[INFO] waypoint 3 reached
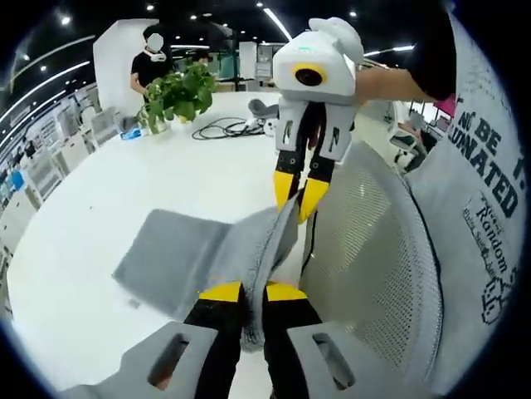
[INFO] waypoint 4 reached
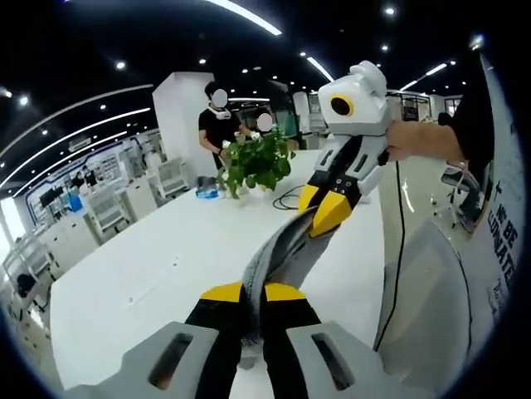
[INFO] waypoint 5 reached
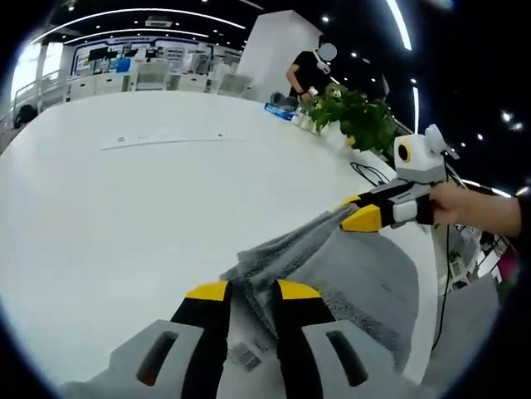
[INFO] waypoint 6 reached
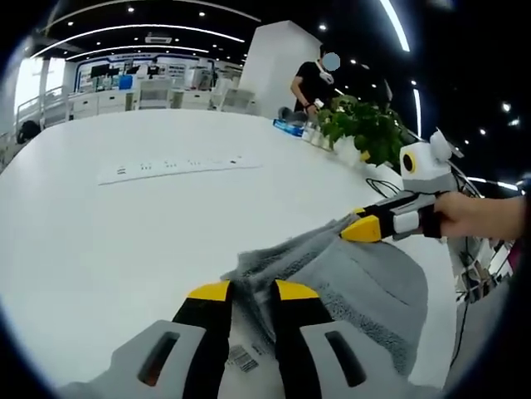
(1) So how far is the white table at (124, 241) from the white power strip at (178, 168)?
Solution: 15 cm
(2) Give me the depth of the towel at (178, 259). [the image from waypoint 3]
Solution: 27 cm
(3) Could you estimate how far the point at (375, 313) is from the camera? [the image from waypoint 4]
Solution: 25 cm
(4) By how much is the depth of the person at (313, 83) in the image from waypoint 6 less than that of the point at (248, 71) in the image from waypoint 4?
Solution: 238 cm
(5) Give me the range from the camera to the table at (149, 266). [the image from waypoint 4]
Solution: 51 cm
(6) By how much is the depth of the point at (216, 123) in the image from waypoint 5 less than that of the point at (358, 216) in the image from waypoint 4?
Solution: 17 cm
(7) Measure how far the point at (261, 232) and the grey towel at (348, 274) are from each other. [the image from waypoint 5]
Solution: 11 cm
